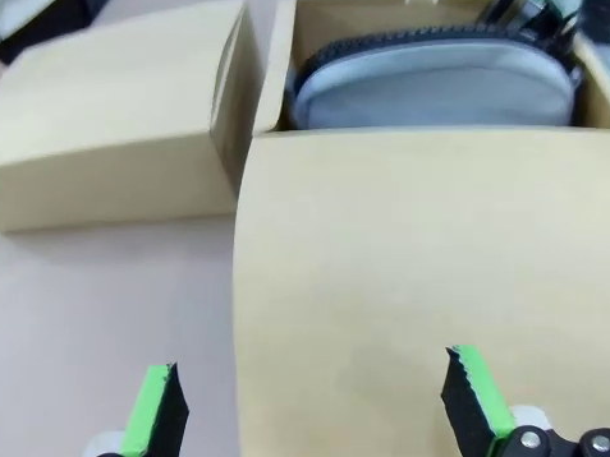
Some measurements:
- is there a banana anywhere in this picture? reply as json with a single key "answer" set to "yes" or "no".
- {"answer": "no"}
- Determine whether the spot near (444,281) or point (39,388) is closer to the camera.
- the spot near (444,281)
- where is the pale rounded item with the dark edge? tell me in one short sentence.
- it's in the open cardboard box.
- Camera-to-spot near (104,107) range?
- 29.3 cm
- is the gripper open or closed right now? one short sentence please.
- the gripper is open.
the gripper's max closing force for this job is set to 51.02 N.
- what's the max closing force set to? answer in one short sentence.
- the max closing force is set to 51.02 N.
- Give me the depth of the pouch near (435,78).
- 29.8 cm
